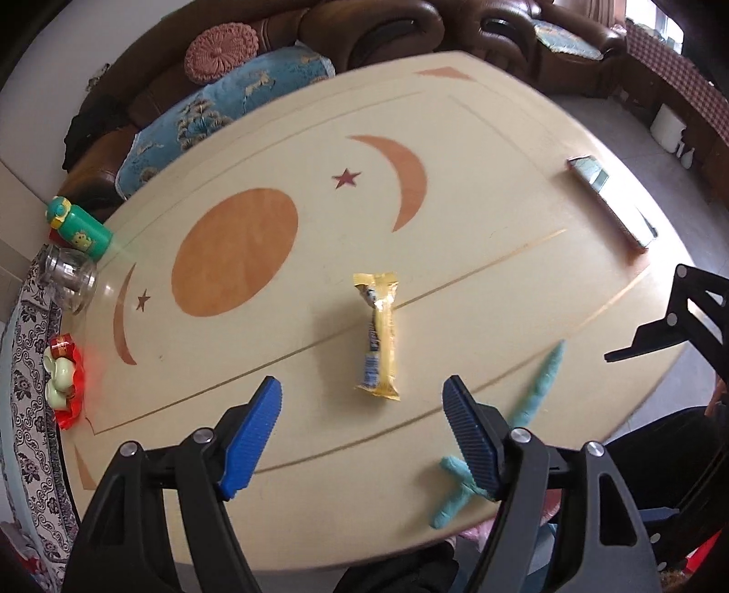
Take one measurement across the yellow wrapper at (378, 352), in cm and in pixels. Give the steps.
Physical size ≈ 10.8 cm
Opposite edges: (375, 274), (380, 397)
Apparent size = √((380 - 375)² + (397 - 274)²) = 123 px
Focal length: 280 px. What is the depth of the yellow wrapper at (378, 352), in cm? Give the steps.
Distance = focal length · physical size / apparent size = 280 · 10.8 / 123 = 24.6 cm
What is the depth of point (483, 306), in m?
0.247
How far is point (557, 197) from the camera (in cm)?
27.0
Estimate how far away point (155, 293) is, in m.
0.342
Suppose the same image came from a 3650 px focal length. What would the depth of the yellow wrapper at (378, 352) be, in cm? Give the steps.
Distance = focal length · physical size / apparent size = 3650 · 10.8 / 123 = 320.5 cm
